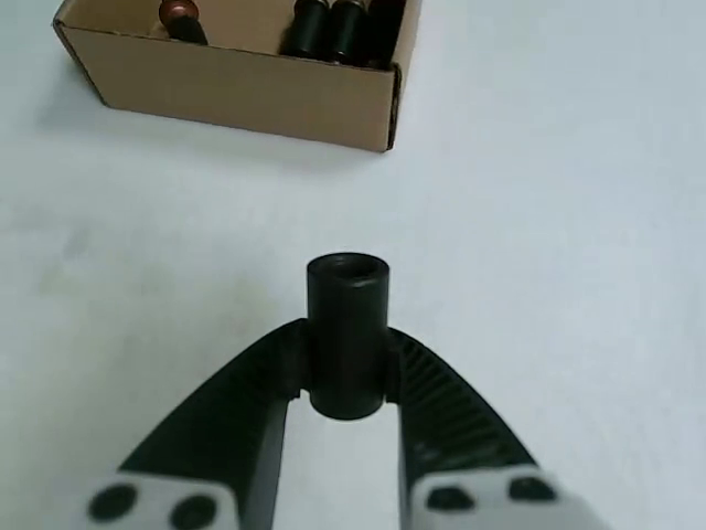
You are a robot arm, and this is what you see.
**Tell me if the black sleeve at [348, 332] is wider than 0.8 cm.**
Yes.

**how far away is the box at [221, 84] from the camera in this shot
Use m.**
~0.227 m.

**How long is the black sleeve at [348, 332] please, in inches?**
~1.7 in.

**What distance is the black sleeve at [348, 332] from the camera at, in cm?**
~11.6 cm.

